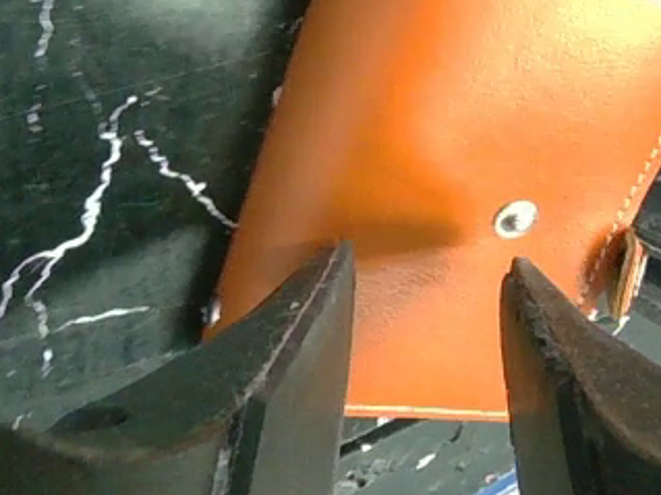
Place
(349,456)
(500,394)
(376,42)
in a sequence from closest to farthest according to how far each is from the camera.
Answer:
(376,42), (500,394), (349,456)

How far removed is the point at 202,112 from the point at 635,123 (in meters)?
0.079

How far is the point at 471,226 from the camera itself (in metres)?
0.153

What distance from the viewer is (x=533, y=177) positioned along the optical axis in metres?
0.149

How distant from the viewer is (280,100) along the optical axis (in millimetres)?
150

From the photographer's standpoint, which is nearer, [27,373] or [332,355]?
[332,355]

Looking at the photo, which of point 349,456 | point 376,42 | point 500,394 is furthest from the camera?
point 349,456

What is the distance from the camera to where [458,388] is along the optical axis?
0.578 feet

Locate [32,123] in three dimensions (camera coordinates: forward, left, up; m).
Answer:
(0.131, 0.046, 0.020)

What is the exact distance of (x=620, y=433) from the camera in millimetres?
69

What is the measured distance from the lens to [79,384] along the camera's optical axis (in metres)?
0.167

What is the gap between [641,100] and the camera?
0.141m

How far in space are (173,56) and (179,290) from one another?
51 millimetres

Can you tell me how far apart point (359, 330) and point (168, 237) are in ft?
0.133

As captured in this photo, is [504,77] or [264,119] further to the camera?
[264,119]

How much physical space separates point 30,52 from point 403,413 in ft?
0.338

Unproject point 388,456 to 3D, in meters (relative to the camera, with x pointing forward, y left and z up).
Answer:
(0.260, -0.019, -0.064)

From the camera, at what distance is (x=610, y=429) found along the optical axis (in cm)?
7.0

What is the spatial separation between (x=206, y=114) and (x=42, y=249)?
0.036 meters

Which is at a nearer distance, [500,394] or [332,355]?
[332,355]

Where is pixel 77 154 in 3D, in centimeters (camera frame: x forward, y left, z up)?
(13.8, 4.1, 1.6)

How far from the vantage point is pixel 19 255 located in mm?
143

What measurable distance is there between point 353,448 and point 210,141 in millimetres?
126
